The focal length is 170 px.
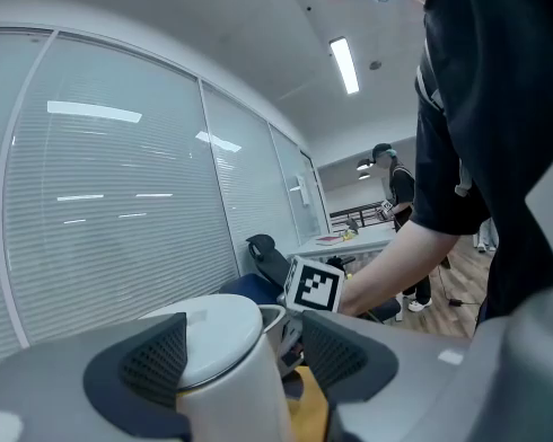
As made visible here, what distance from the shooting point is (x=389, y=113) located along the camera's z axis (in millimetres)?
3192

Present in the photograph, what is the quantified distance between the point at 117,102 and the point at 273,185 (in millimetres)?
1458

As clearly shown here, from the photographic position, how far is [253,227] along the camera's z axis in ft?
4.215

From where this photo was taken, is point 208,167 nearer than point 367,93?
Yes

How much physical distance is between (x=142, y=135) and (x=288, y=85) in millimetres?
2954

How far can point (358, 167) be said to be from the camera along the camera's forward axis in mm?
4300

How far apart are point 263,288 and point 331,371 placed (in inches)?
38.44

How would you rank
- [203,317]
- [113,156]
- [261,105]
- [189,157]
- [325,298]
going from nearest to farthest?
[203,317] → [325,298] → [113,156] → [189,157] → [261,105]

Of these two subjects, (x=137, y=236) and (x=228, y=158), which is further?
(x=228, y=158)

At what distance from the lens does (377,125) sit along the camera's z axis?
10.981 ft

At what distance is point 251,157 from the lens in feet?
4.951

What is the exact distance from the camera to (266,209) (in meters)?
1.532

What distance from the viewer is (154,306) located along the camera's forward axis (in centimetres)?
54.9

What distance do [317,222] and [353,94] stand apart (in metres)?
2.918

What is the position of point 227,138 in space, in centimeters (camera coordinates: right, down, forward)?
(-37.7, -66.9, 125.7)

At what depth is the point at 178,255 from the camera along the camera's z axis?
716 mm

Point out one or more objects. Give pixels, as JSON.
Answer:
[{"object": "kettle", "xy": [234, 408]}]

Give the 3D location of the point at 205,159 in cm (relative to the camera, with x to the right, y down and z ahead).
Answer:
(-44.4, -40.3, 100.8)
